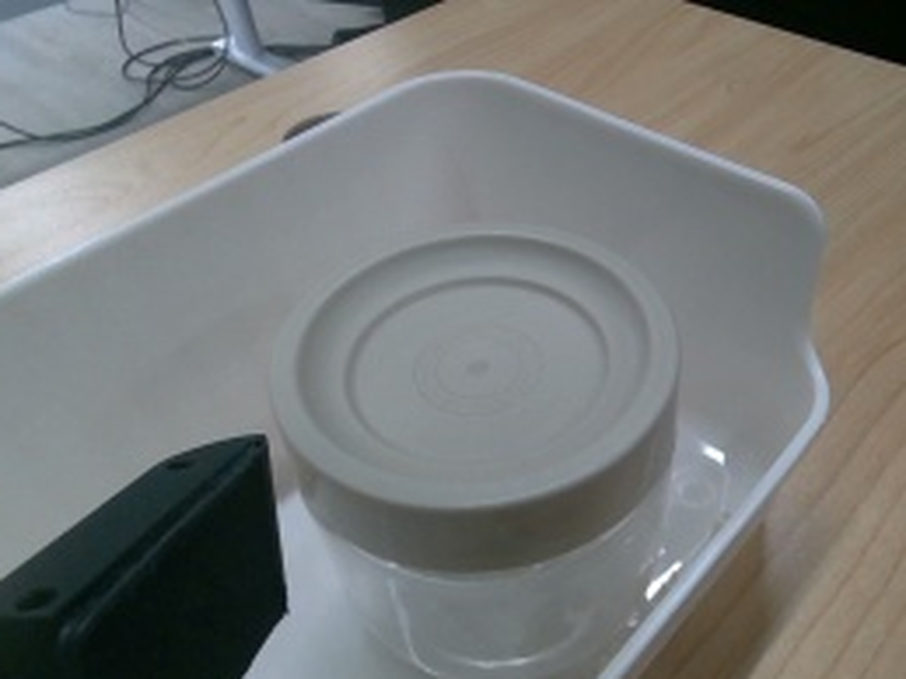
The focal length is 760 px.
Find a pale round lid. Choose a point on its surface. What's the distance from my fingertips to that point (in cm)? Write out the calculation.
Where the fingertips would meet: at (628, 470), depth ≈ 11.4 cm
Pale round lid: at (473, 383), depth ≈ 14.8 cm
Forward = object depth - fingertip depth = 14.8 - 11.4 = 3.4 cm
Right of the fingertips ≈ -2.7 cm
Down from the fingertips ≈ -1.5 cm
Total distance = √(forward² + right² + down²) = √(3.4² + (-2.7)² + (-1.5)²) = 4.6 cm
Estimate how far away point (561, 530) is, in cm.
13.1
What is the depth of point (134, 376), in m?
0.187
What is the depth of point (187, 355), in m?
0.195
